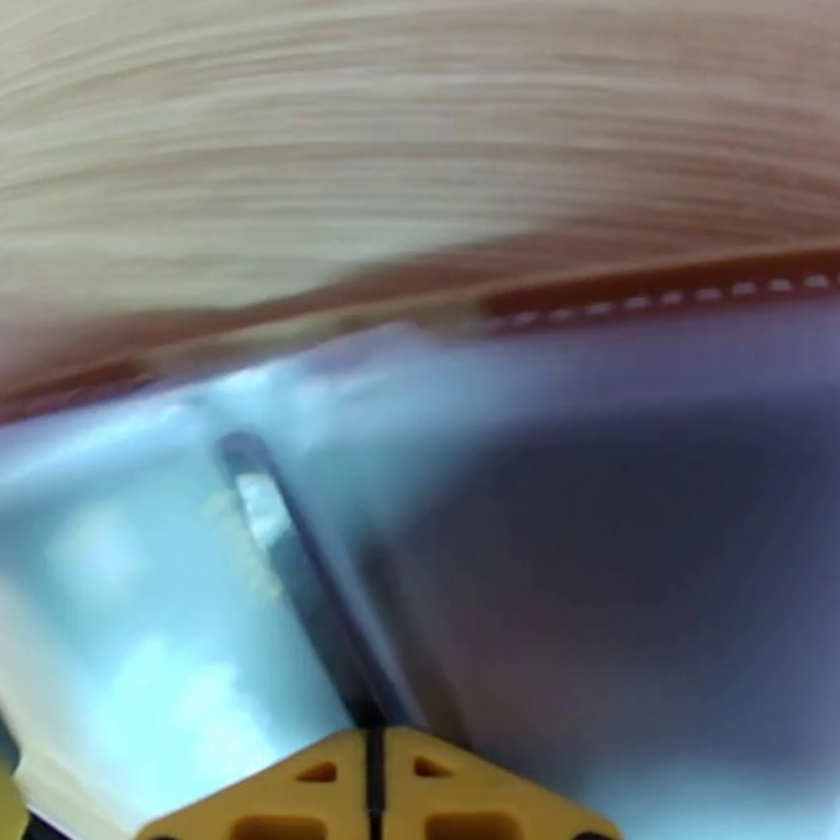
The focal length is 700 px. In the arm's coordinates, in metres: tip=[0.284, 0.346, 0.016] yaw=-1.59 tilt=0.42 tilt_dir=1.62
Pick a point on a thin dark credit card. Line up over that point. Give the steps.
Thin dark credit card: at (304, 586)
Going straight down, the gripper lands at: (406, 713)
Offset right in the image ≈ -0.013 m
Offset up in the image ≈ 0.025 m
Image right, in the arm's axes = (cos(yaw), sin(yaw)) = (cos(-1.59), sin(-1.59)) = (-0.019, -1.000)
Image up, in the arm's axes = (-sin(yaw), cos(yaw)) = (1.000, -0.019)
Move = offset right × image right + offset up × image up = -0.013 × (-0.019, -1.000) + 0.025 × (1.000, -0.019) = (0.025, 0.013) m
Goal = tip + move = (0.284, 0.346) + (0.025, 0.013) = (0.309, 0.359) m
Distance to move = √(0.025² + 0.013²) = 0.028 m
Lined up already (within 0.02 m)? 0.028 ≥ 0.02, so no
